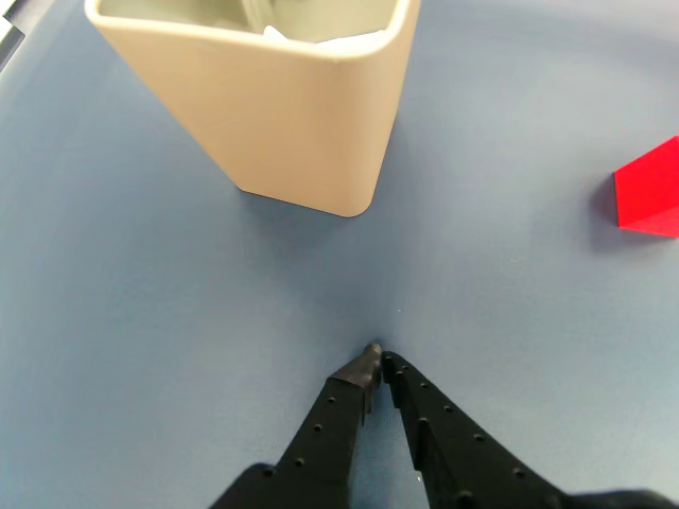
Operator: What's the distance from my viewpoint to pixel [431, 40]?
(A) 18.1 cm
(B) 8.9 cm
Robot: (A)
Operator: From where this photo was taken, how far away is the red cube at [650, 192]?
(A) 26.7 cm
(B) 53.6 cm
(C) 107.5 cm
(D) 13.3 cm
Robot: (D)
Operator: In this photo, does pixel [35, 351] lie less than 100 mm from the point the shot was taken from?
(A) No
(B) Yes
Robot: (A)
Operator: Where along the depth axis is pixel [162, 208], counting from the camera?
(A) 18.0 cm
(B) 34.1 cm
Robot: (A)
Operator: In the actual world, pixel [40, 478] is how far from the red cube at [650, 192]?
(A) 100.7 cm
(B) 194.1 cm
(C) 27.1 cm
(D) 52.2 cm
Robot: (C)
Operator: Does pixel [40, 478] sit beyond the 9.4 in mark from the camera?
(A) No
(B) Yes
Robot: (A)
